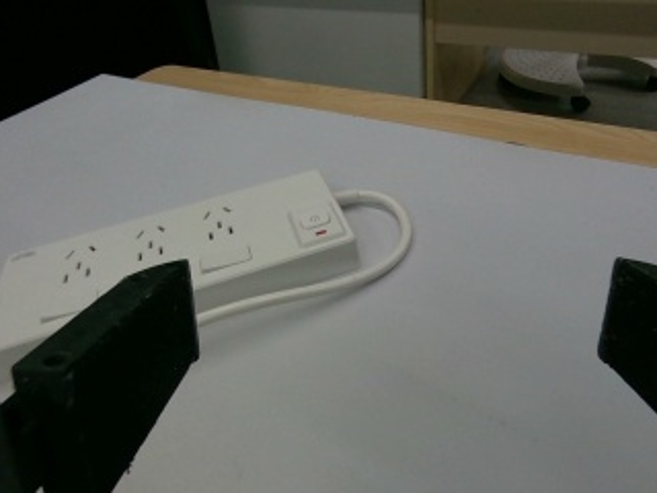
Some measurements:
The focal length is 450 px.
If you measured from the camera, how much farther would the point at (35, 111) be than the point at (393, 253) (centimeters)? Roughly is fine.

Roughly 28 centimetres.

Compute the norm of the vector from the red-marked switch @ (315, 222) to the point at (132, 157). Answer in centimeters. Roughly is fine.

Roughly 25 centimetres.

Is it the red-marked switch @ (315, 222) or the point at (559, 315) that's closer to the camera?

The point at (559, 315).

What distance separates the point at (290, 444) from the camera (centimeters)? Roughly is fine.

Roughly 20 centimetres.

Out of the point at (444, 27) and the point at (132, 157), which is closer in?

The point at (132, 157).

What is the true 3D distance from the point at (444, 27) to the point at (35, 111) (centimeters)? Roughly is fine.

Roughly 119 centimetres.

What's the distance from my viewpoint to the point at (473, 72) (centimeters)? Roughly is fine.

Roughly 182 centimetres.

